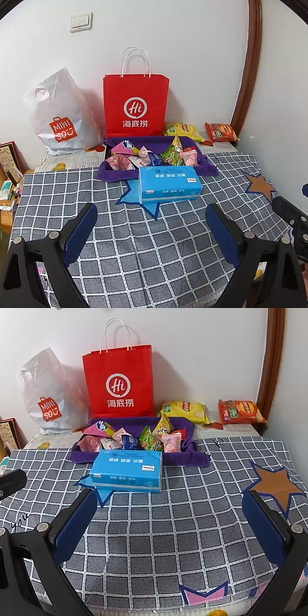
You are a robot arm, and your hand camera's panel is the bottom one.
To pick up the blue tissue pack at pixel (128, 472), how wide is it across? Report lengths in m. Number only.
0.096
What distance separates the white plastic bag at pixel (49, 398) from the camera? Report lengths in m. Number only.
0.490
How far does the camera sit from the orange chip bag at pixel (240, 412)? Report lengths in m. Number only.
0.639
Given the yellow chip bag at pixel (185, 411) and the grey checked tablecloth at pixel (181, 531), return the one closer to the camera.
grey checked tablecloth
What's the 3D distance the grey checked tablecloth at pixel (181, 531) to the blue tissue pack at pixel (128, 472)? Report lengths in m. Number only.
0.159
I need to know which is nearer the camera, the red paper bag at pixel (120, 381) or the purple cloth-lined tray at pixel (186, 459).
purple cloth-lined tray
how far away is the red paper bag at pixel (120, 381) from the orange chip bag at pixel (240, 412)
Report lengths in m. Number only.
0.459
